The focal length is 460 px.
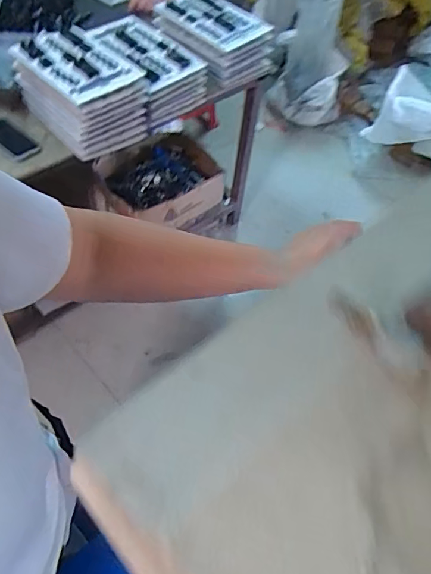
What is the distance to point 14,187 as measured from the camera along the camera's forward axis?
0.329 meters

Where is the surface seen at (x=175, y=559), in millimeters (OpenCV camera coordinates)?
(-9, 59, 98)

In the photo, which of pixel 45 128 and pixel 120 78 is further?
pixel 45 128

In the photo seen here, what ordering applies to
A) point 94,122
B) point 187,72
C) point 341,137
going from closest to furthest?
1. point 94,122
2. point 187,72
3. point 341,137

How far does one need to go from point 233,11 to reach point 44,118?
67.3 cm

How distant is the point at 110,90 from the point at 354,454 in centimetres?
112.1

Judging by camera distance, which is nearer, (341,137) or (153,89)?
(153,89)

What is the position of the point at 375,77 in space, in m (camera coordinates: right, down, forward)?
(0.849, -1.107, 2.471)

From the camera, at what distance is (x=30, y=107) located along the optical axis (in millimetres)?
1216

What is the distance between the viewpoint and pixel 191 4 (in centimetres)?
145.3

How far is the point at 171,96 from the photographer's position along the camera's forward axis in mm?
1214

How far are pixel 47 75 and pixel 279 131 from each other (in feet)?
5.636

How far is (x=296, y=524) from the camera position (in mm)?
102

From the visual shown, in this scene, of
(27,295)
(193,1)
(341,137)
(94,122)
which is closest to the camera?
(27,295)

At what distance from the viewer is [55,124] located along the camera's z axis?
117.0 cm

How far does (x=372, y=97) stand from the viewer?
247.2 cm

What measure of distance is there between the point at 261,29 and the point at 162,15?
12.56 inches

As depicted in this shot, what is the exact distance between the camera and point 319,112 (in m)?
2.472

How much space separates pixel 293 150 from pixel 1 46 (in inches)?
66.03

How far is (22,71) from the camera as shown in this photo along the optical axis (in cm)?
119.8

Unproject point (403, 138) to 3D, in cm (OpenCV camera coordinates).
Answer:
(88.1, -69.2, 217.6)

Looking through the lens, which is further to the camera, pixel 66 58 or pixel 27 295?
pixel 66 58

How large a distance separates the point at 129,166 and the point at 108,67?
86.1 cm
